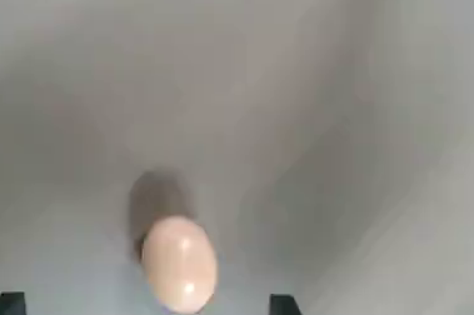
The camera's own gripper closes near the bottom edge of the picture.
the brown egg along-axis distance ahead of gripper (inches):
4
